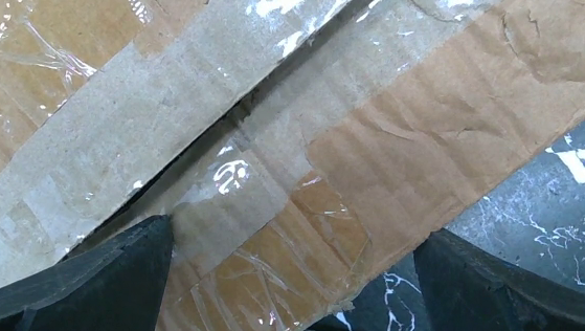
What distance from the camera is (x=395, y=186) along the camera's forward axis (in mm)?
118

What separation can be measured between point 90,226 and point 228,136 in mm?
47

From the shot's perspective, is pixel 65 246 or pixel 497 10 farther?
pixel 65 246

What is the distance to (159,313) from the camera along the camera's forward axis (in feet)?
0.46

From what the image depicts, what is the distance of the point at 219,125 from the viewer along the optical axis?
4.76 inches

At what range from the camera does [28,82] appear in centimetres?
12.0

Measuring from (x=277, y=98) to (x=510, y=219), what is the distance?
0.25 m

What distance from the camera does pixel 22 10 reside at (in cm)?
11.6

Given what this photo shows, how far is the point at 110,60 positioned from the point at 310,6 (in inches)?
2.05

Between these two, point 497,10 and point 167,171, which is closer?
point 497,10

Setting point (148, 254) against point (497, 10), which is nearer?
point (497, 10)

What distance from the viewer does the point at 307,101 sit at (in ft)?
0.38

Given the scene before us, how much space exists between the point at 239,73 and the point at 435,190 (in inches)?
2.28

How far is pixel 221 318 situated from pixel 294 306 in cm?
2.3

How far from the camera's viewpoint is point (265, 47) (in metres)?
0.11

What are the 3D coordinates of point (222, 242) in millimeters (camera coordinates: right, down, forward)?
(-20, 22, 130)

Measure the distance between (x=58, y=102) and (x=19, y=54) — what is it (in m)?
0.02

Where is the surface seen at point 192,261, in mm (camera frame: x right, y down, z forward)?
(-30, 28, 133)

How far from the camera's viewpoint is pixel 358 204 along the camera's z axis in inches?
4.73

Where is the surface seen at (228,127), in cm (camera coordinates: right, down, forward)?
(-1.7, -1.0, 12.1)

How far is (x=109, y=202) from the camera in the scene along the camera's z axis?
12.4 cm
